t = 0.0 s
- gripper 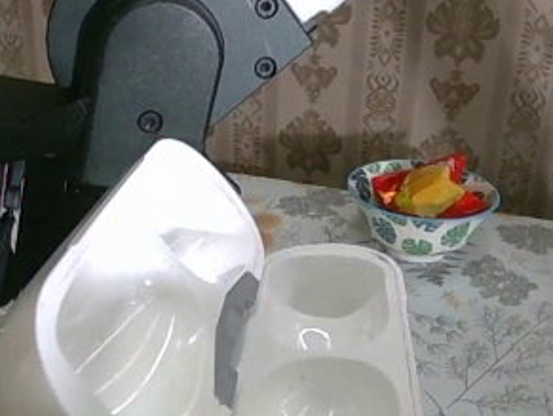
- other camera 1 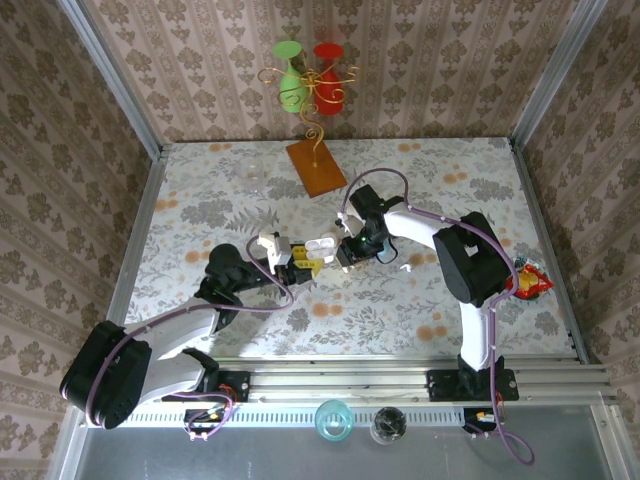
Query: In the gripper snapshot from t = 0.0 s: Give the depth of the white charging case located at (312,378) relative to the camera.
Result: 0.072 m
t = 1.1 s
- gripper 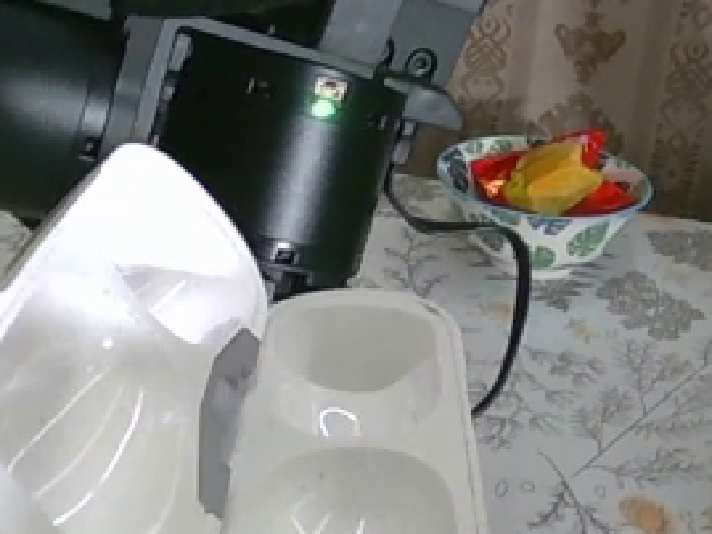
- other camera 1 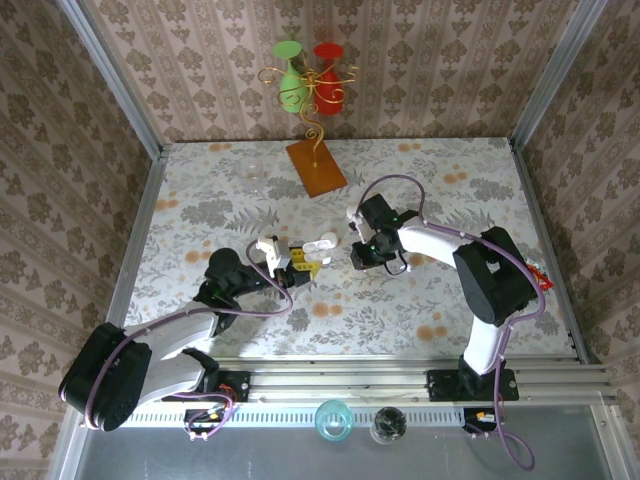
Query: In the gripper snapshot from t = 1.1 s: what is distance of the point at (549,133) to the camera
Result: 0.744 m
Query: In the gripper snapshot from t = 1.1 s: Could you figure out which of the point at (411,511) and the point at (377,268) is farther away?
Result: The point at (377,268)
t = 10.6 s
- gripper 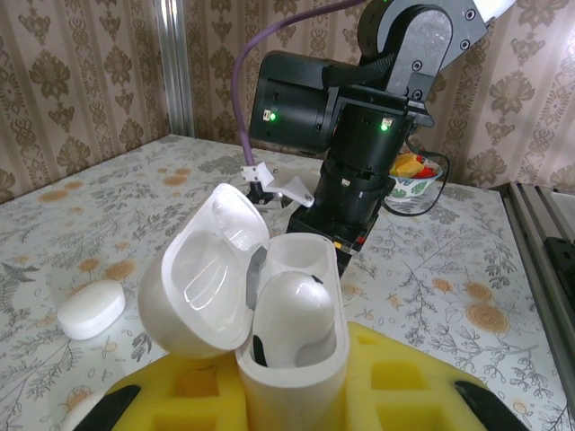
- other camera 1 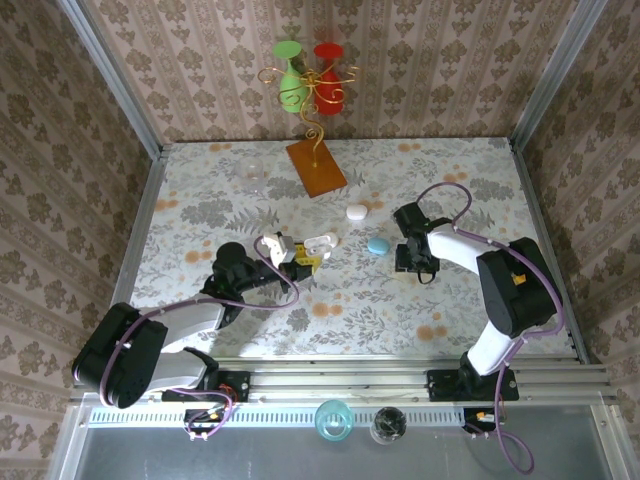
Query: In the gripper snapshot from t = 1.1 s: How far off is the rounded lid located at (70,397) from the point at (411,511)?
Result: 0.025 m
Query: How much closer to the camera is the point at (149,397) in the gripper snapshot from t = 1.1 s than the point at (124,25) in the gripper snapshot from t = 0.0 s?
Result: 0.115 m
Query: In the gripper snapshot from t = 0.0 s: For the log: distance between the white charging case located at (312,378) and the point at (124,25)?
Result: 0.141 m
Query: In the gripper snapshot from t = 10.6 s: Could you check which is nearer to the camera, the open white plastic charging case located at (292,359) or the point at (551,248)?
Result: The open white plastic charging case located at (292,359)
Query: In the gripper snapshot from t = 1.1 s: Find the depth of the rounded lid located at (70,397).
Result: 0.070 m
